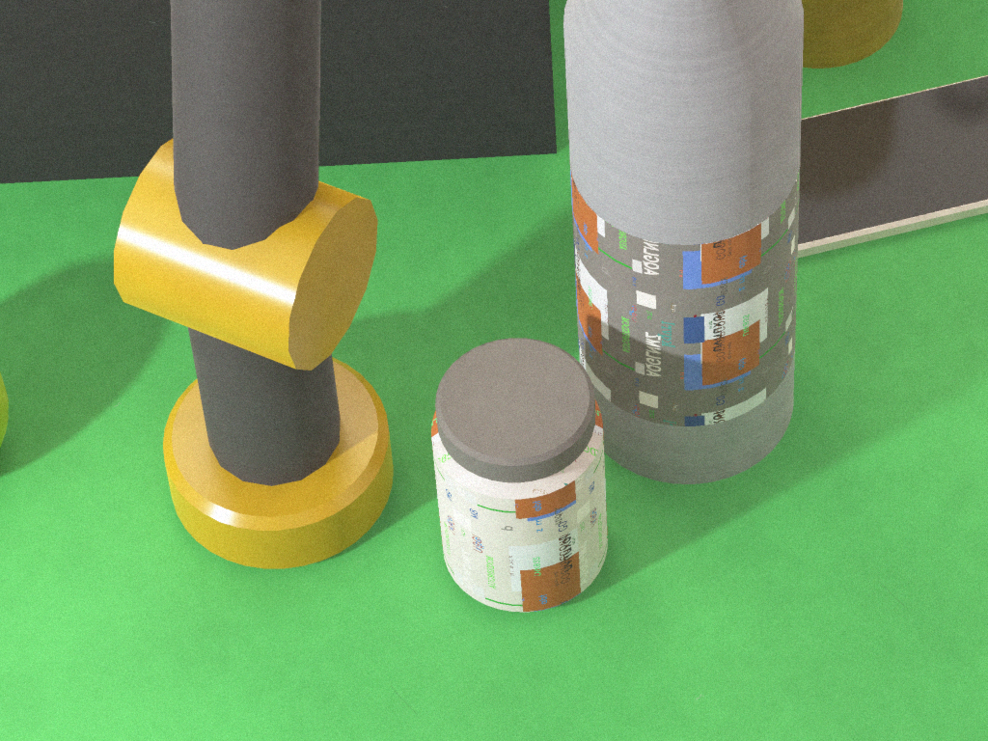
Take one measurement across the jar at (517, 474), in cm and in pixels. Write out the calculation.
Real size ≈ 6.5 cm
Endpoints: (436, 480), (604, 469)
Size in pixels = sqrt((604 - 436)^2 + (480 - 469)^2) = 168 px
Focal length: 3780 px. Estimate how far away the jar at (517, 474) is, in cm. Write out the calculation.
Depth = focal length * real size / size in pixels = 3780 * 6.5 / 168 = 146.2 cm
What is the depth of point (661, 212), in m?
1.405
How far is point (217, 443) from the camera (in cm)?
150.2
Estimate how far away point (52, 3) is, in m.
1.566
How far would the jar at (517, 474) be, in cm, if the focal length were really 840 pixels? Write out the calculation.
Depth = focal length * real size / size in pixels = 840 * 6.5 / 168 = 32.5 cm
